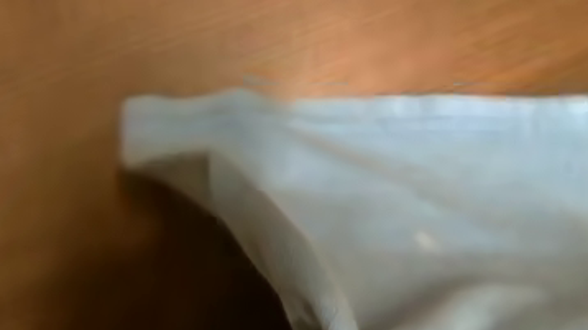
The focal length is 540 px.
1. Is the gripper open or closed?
Can't tell; no gripper is clearly visible.
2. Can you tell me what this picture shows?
A blurry close-up of a pale, whitish-blue piece of fabric on a brown, wood-like surface.
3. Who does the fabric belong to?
The photo can't tell us that.
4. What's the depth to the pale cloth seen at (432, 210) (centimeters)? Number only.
21
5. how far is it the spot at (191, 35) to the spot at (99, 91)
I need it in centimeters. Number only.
4
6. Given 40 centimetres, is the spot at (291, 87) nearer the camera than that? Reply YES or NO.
YES
